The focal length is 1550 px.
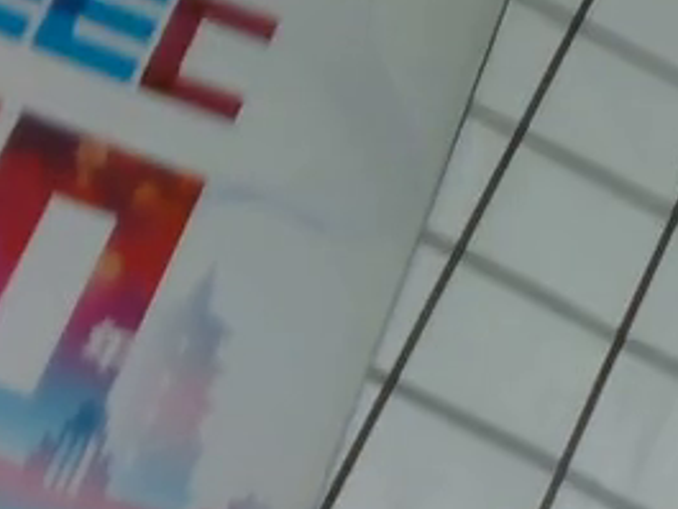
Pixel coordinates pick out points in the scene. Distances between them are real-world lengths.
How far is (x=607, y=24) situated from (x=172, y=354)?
0.507 ft

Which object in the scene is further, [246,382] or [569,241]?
[569,241]

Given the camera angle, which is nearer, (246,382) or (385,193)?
(246,382)

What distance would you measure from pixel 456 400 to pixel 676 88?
112 millimetres

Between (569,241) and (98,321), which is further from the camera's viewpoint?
(569,241)

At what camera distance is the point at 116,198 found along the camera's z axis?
379 millimetres

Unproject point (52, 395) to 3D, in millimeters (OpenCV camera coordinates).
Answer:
(-64, 32, 358)

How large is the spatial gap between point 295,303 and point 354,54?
0.233 feet

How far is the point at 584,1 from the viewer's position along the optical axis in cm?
42.7

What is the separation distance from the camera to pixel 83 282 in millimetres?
369

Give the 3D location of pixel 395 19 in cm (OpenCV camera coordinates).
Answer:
(1.5, -6.2, 41.1)

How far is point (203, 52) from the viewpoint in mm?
397

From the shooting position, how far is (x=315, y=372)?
1.218 feet

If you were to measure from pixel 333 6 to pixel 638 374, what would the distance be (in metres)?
0.124

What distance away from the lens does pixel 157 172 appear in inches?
15.08

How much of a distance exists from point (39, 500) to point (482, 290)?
120mm

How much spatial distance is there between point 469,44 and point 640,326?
3.48 inches

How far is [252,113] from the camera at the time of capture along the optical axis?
393 millimetres

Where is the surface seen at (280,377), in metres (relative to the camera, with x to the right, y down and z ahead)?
(-0.014, 0.029, 0.368)

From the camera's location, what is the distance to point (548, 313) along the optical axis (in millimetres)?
393

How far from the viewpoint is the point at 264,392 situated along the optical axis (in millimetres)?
366
